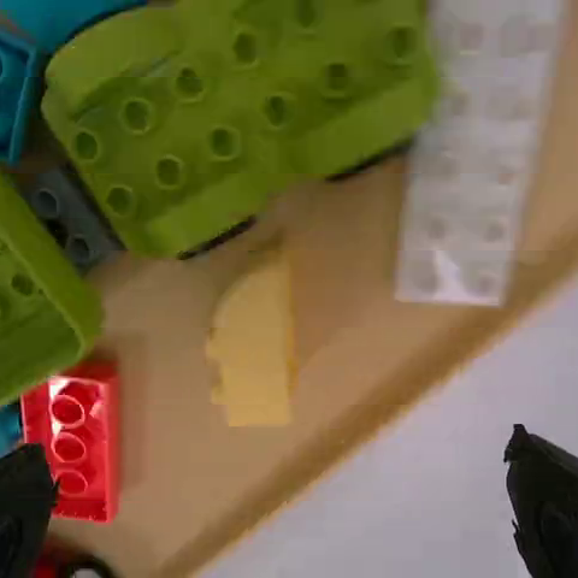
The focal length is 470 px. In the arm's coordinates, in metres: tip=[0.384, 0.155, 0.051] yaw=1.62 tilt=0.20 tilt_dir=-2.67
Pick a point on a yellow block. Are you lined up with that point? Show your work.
Yellow block: at (257, 342)
Going straight down, the gripper lands at: (292, 369)
Gap right in the picture: about -0.011 m
Gap up in the picture: about 0.009 m
Picture right, in the arm's axes = (cos(yaw), sin(yaw)) = (cos(1.62), sin(1.62)) = (-0.049, 0.999)
Picture up, in the arm's axes = (-sin(yaw), cos(yaw)) = (-0.999, -0.049)
Move = gap right * picture right + gap up * picture up = -0.011 * (-0.049, 0.999) + 0.009 * (-0.999, -0.049) = (-0.008, -0.011) m
Target = tip + move = (0.384, 0.155) + (-0.008, -0.011) = (0.376, 0.144) m
Length of the move = sqrt((-0.008)^2 + (-0.011)^2) = 0.014 m
Lined up (within 0.02 m)? 0.014 < 0.02, so yes
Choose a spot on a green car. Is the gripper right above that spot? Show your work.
Green car: at (230, 108)
Going straight down, the gripper lands at: (292, 369)
Gap right in the picture: about -0.016 m
Gap up in the picture: about 0.072 m
Picture right, in the arm's axes = (cos(yaw), sin(yaw)) = (cos(1.62), sin(1.62)) = (-0.049, 0.999)
Picture up, in the arm's axes = (-sin(yaw), cos(yaw)) = (-0.999, -0.049)
Move = gap right * picture right + gap up * picture up = -0.016 * (-0.049, 0.999) + 0.072 * (-0.999, -0.049) = (-0.071, -0.020) m
Target = tip + move = (0.384, 0.155) + (-0.071, -0.020) = (0.313, 0.135) m
Length of the move = sqrt((-0.071)^2 + (-0.020)^2) = 0.074 m
Lined up (within 0.02 m)? 0.074 >= 0.02, so no
